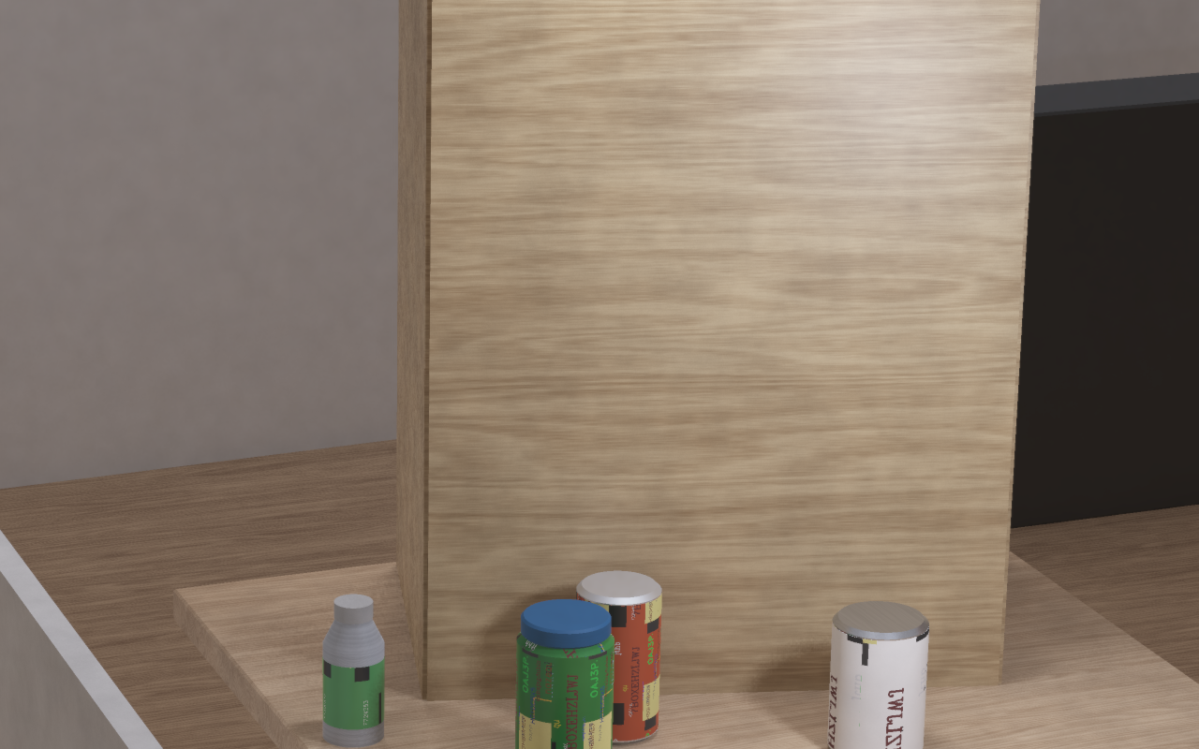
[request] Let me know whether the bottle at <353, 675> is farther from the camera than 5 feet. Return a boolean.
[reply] True
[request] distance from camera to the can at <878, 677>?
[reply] Seen from the camera, the can at <878, 677> lies at a depth of 9.6 feet.
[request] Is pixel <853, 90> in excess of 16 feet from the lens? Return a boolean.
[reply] False
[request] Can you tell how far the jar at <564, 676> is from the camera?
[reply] The jar at <564, 676> appears at a camera distance of 9.4 feet.
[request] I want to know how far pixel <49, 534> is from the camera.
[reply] As far as I can tell, pixel <49, 534> is 17.8 feet from the camera.
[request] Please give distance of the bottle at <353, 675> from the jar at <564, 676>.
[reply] As the crow flies, the bottle at <353, 675> to the jar at <564, 676> is 0.6 feet.
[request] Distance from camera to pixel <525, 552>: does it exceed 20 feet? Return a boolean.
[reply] False
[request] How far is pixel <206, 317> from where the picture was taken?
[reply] Pixel <206, 317> lies at roughly 18.5 feet from the camera.
